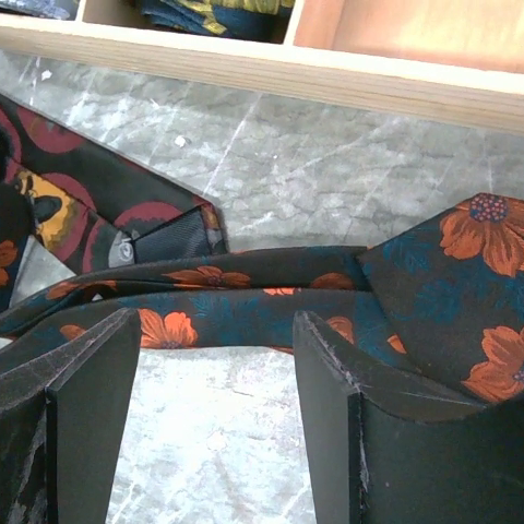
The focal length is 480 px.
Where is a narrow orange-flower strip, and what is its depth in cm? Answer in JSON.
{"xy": [490, 223], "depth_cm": 18.3}
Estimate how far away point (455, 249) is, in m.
0.188
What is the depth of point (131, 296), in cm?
23.6
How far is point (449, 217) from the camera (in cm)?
19.0
